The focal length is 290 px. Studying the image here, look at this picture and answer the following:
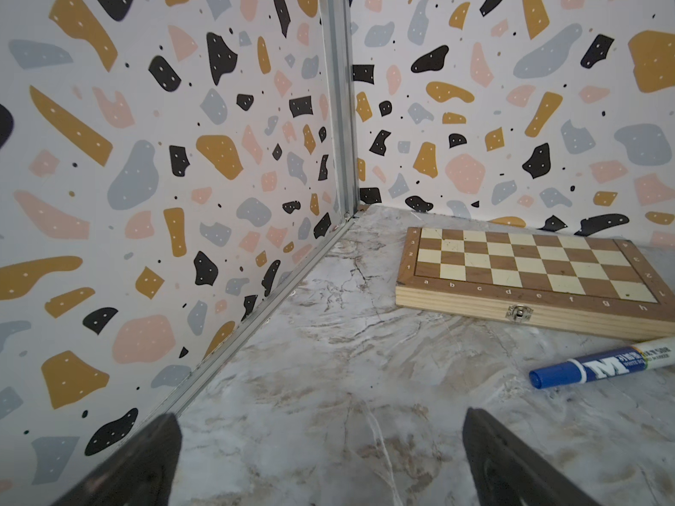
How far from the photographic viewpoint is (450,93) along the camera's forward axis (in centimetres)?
42.3

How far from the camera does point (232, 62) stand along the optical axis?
0.32m

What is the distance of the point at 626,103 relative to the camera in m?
0.35

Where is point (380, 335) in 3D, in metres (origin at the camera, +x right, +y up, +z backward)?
(0.044, -0.082, -0.299)

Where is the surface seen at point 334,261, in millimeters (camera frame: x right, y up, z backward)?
(-5, -13, -412)

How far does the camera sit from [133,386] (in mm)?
274

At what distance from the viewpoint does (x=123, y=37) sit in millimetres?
232

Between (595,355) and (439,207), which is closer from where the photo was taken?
(595,355)

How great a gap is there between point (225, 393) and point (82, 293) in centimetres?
14.6

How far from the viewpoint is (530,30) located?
1.166ft

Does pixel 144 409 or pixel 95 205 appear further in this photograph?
pixel 144 409

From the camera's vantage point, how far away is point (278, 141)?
0.40 m

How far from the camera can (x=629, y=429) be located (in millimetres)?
212

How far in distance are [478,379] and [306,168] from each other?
1.158 feet

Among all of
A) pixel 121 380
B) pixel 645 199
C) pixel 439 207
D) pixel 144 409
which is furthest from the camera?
pixel 439 207

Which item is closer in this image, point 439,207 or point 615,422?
point 615,422

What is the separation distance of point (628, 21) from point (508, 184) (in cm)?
18.4

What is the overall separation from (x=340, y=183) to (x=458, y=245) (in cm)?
25.2

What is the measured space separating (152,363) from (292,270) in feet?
0.78

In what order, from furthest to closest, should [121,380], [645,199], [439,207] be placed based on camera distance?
[439,207]
[645,199]
[121,380]

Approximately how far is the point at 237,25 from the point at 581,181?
46.6cm

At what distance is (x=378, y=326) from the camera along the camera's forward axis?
0.31 metres

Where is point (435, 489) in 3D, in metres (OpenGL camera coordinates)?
(0.066, -0.150, -0.191)
